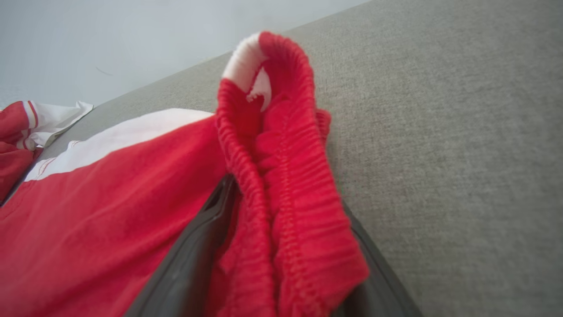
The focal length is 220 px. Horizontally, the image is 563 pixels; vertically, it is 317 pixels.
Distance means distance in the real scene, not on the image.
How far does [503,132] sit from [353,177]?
0.06 metres

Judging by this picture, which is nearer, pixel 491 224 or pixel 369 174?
pixel 491 224

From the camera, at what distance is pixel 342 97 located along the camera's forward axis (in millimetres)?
121

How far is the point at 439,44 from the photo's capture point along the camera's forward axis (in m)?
0.12

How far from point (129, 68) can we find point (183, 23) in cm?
19.7

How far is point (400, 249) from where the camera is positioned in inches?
2.74

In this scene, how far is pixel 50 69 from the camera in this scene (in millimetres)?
525

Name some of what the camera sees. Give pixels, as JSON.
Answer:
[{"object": "elastic waistband", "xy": [282, 176]}]

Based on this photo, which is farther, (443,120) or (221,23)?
(221,23)

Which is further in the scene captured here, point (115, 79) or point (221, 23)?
point (115, 79)

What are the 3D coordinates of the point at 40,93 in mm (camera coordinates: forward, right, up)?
(595, -703, 240)

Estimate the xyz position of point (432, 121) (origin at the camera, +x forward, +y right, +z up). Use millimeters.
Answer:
(91, 65, 23)

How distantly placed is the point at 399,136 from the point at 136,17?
53.5 centimetres

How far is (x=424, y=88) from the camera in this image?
4.04 inches

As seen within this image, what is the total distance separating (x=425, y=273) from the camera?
6.4 centimetres

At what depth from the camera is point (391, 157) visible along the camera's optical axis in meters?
0.09

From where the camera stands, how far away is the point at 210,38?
0.41 metres

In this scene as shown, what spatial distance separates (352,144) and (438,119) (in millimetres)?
36
